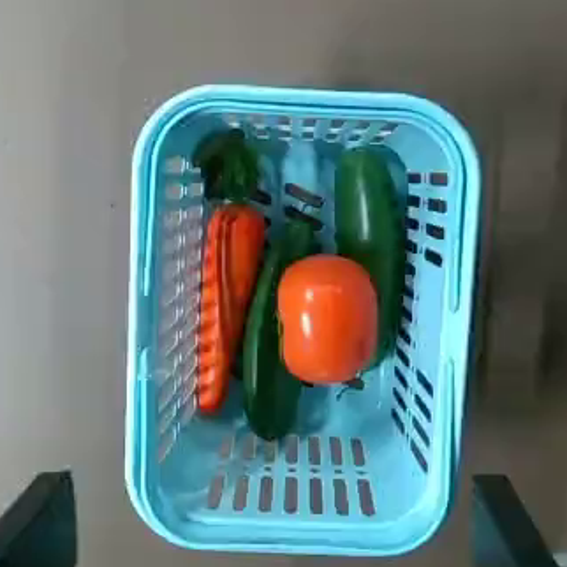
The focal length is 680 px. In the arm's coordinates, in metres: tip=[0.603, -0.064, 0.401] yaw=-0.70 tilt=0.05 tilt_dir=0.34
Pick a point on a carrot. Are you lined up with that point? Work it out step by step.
Carrot: at (228, 289)
Spot straight below the gripper: (293, 290)
Gap right in the image ≈ -0.050 m
Gap up in the image ≈ -0.006 m
Image right, in the arm's axes = (cos(yaw), sin(yaw)) = (cos(-0.70), sin(-0.70)) = (0.765, -0.644)
Image up, in the arm's axes = (-sin(yaw), cos(yaw)) = (0.644, 0.765)
Move = gap right × image right + gap up × image up = -0.050 × (0.765, -0.644) + (-0.006) × (0.644, 0.765) = (-0.042, 0.028) m
Target = tip + move = (0.603, -0.064) + (-0.042, 0.028) = (0.561, -0.036) m
Distance to move = √((-0.042)² + 0.028²) = 0.050 m
Lined up (within 0.02 m)? 0.050 ≥ 0.02, so no
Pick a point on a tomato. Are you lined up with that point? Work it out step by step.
Tomato: at (326, 316)
Spot straight below the gripper: (293, 290)
Gap right in the image ≈ 0.022 m
Gap up in the image ≈ -0.015 m
Image right, in the arm's axes = (cos(yaw), sin(yaw)) = (cos(-0.70), sin(-0.70)) = (0.765, -0.644)
Image up, in the arm's axes = (-sin(yaw), cos(yaw)) = (0.644, 0.765)
Move = gap right × image right + gap up × image up = 0.022 × (0.765, -0.644) + (-0.015) × (0.644, 0.765) = (0.007, -0.026) m
Target = tip + move = (0.603, -0.064) + (0.007, -0.026) = (0.610, -0.090) m
Distance to move = √(0.007² + (-0.026)²) = 0.027 m
Lined up (within 0.02 m)? 0.027 ≥ 0.02, so no
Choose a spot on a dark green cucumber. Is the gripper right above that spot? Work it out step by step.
Dark green cucumber: at (368, 219)
Spot straight below the gripper: (293, 290)
Gap right in the image ≈ 0.055 m
Gap up in the image ≈ 0.045 m
Image right, in the arm's axes = (cos(yaw), sin(yaw)) = (cos(-0.70), sin(-0.70)) = (0.765, -0.644)
Image up, in the arm's axes = (-sin(yaw), cos(yaw)) = (0.644, 0.765)
Move = gap right × image right + gap up × image up = 0.055 × (0.765, -0.644) + 0.045 × (0.644, 0.765) = (0.071, -0.001) m
Target = tip + move = (0.603, -0.064) + (0.071, -0.001) = (0.674, -0.065) m
Distance to move = √(0.071² + (-0.001)²) = 0.071 m
Lined up (within 0.02 m)? 0.071 ≥ 0.02, so no
